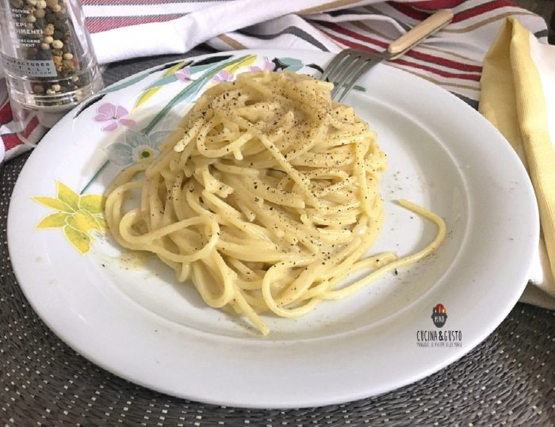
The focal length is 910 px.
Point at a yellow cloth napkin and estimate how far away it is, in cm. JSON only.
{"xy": [526, 129], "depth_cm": 51.9}
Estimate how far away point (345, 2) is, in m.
0.673
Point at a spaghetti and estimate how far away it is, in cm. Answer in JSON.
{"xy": [262, 197], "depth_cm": 48.1}
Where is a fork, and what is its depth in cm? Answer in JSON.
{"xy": [366, 60], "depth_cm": 58.1}
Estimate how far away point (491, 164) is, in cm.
49.6
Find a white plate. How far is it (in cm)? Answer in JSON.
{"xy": [329, 336], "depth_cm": 42.3}
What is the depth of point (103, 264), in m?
0.459
